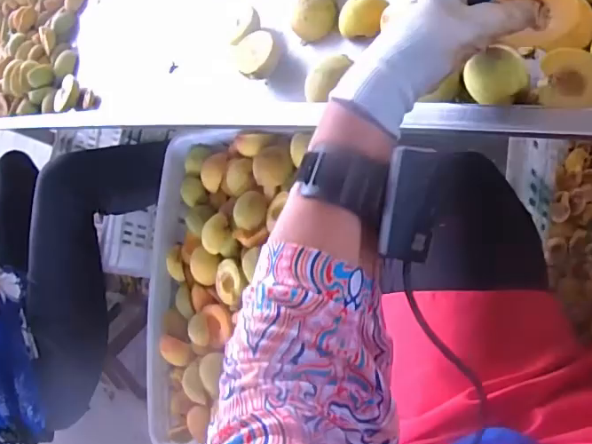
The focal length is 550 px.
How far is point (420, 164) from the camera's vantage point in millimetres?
322

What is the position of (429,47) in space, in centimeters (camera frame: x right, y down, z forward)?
(8.3, -11.5, 33.8)

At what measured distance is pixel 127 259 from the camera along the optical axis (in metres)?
1.079

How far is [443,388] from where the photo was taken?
1.441 ft

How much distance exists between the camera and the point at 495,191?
512 mm

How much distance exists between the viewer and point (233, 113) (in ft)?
2.246

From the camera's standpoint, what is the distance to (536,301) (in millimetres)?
444

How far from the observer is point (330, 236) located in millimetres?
339

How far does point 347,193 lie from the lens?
343 mm

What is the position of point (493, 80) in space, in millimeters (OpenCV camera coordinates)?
(153, -114, 403)

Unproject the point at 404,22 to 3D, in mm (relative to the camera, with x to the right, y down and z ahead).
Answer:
(67, -135, 347)

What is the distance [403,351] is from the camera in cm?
47.4
